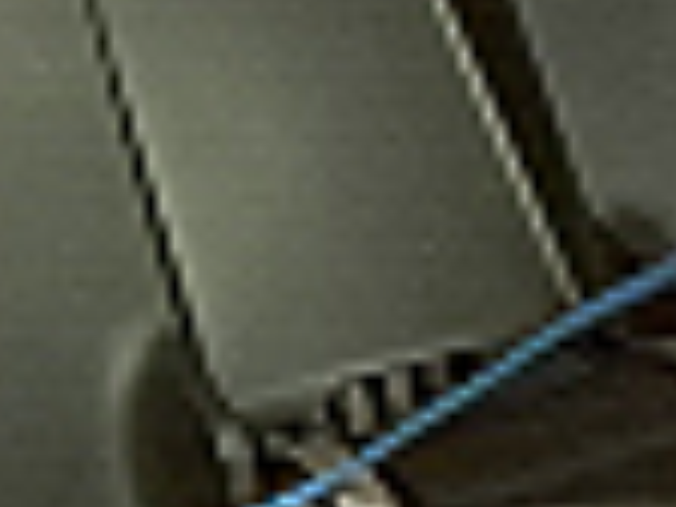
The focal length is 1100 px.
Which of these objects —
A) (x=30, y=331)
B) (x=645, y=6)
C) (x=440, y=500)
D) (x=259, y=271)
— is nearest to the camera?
(x=440, y=500)

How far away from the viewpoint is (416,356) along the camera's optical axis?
0.476 meters

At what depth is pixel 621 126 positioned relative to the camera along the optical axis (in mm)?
524

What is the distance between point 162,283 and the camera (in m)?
0.422

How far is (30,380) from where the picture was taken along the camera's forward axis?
15.38 inches

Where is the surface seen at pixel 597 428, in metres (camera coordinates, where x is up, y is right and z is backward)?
(-0.051, 0.073, -0.343)

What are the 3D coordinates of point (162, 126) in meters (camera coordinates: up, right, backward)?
(0.053, -0.073, -0.452)

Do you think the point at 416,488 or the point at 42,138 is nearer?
the point at 416,488

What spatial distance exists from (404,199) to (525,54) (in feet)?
0.289

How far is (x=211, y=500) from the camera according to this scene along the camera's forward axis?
402mm

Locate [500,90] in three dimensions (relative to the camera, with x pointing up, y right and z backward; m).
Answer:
(0.076, 0.072, -0.525)

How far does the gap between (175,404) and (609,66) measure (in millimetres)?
261

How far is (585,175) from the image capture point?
20.16 inches

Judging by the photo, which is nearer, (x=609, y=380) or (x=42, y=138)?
(x=609, y=380)

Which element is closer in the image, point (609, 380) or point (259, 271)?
point (609, 380)

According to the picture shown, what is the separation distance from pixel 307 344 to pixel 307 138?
0.299 ft

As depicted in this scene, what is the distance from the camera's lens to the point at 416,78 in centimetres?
51.3

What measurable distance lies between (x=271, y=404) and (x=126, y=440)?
0.212 feet

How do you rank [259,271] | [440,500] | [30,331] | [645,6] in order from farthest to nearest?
[645,6]
[259,271]
[30,331]
[440,500]

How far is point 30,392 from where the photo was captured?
15.35 inches

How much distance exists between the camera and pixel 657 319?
514 millimetres

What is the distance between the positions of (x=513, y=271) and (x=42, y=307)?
0.713ft

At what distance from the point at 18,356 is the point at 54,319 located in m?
0.019
